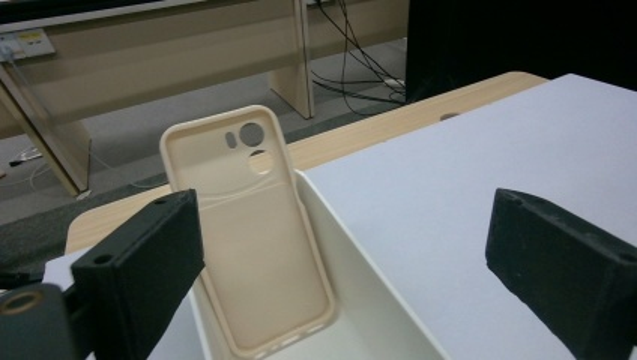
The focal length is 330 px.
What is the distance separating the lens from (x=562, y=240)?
0.201 feet

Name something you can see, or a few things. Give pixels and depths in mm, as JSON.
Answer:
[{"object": "phone case", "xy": [251, 225], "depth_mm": 231}]

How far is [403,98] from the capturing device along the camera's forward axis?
1.928m

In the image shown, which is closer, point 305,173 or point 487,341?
point 487,341

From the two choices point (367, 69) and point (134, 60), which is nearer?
point (134, 60)

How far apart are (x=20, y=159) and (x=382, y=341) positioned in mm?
2191

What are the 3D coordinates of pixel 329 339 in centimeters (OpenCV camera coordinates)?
(0.9, 11.6, 23.5)

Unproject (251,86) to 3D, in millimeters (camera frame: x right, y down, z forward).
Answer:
(-464, -665, 2293)

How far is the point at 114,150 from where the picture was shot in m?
1.746

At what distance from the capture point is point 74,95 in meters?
1.276

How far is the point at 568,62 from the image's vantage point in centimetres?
105.3

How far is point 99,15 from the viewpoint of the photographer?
3.827 ft

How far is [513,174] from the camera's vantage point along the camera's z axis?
37.9 centimetres

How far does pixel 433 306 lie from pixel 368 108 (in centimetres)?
169.3

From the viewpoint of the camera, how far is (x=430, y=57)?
1392 mm

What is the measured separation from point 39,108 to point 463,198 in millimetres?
1551

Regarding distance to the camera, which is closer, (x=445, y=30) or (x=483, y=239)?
(x=483, y=239)

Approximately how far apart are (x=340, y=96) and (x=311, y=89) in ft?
1.072
